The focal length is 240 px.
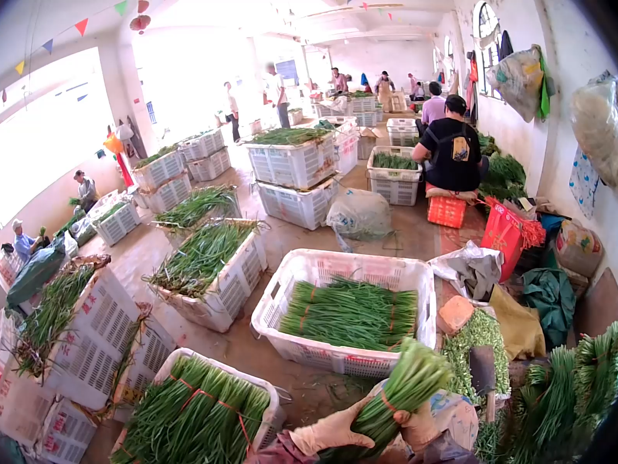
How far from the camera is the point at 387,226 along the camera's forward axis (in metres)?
1.738

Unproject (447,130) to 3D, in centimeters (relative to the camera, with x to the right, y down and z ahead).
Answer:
(97.0, -69.6, 132.4)

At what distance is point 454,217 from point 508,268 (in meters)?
0.669

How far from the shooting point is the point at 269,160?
172.2 cm

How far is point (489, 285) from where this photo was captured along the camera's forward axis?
1.044 m

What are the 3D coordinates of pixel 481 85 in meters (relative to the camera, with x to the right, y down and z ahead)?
(3.130, -2.586, 2.760)

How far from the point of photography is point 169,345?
1.037m

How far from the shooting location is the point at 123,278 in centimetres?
175.9

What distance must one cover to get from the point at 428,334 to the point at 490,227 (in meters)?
0.968

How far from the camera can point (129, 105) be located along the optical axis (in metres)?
2.886

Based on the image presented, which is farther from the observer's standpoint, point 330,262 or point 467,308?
point 330,262

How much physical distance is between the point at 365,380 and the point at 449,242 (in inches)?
47.91

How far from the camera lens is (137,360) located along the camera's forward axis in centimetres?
74.3

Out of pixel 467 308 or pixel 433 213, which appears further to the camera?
pixel 433 213

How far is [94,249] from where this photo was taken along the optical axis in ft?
7.612

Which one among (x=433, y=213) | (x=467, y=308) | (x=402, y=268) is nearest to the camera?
(x=467, y=308)

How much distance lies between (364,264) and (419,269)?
10.27 inches

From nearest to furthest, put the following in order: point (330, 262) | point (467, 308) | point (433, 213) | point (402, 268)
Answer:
1. point (467, 308)
2. point (402, 268)
3. point (330, 262)
4. point (433, 213)

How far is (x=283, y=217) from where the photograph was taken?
2007mm

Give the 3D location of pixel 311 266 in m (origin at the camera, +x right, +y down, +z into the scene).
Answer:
(0.011, 0.172, 1.188)

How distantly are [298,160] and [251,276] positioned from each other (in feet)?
2.646

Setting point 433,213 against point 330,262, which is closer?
point 330,262

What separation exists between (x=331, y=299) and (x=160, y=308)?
4.003 ft
